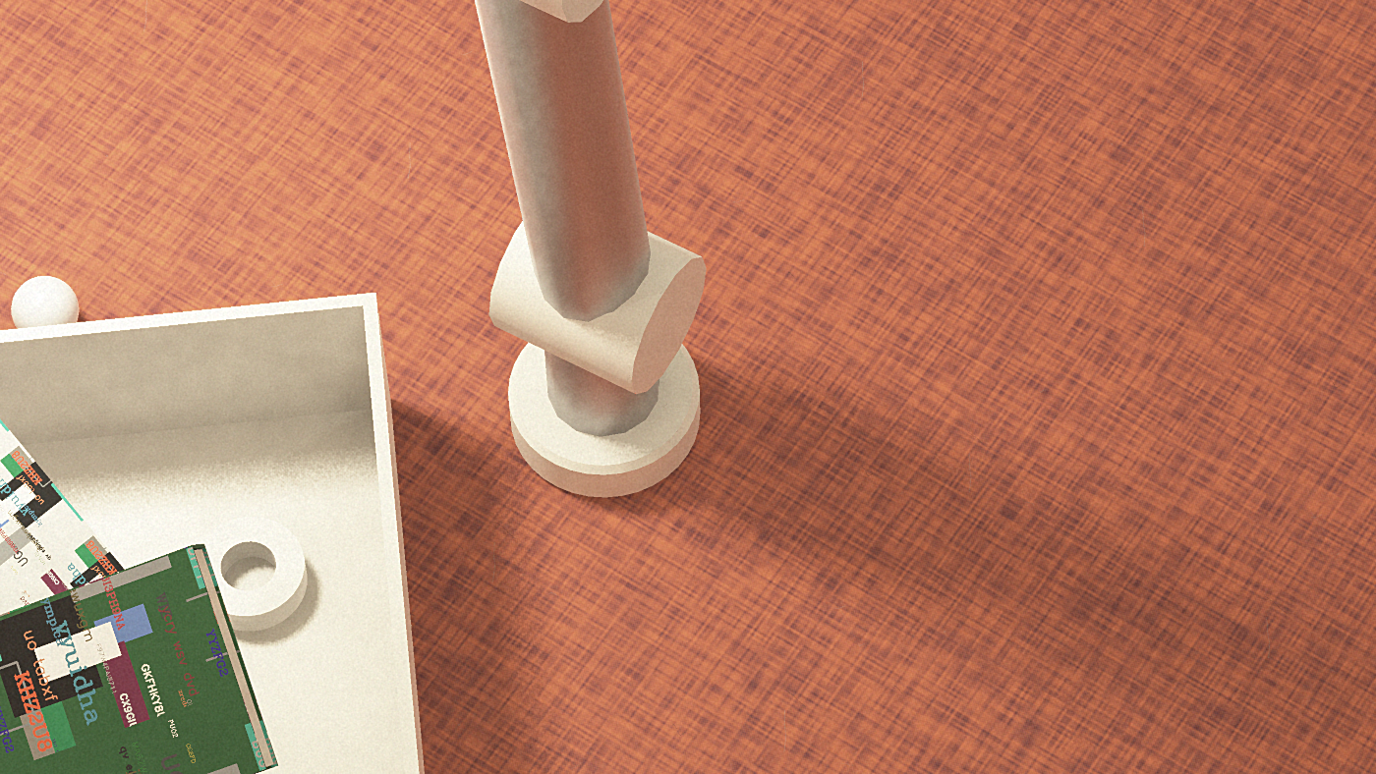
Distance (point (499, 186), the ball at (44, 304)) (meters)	0.29
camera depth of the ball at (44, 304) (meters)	2.73
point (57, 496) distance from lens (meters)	2.55
